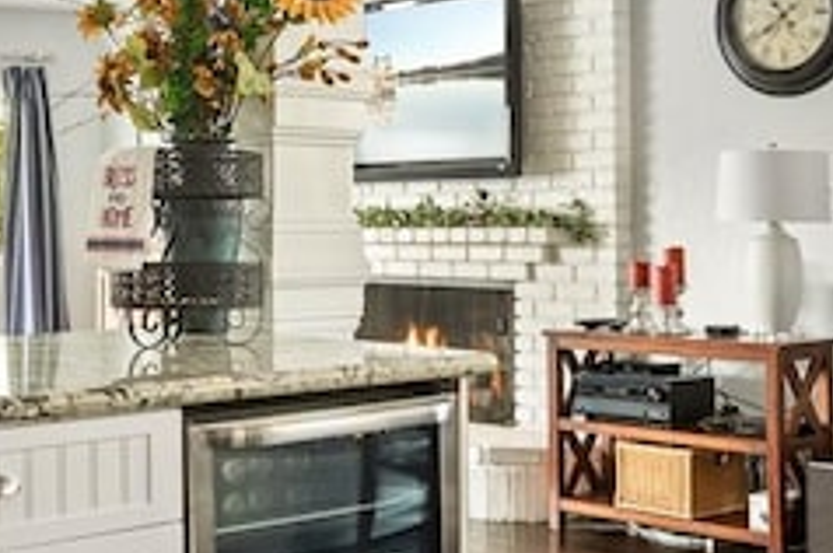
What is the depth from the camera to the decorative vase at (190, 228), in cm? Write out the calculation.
Edges: (174, 142), (174, 341)
Actual size parallel to the image plane: about 35.2 cm
Apparent size = 341 - 142 = 199 px
Focal length: about 1490 px
Distance = focal length * actual size / apparent size = 1490 * 35.2 / 199 = 263.6 cm
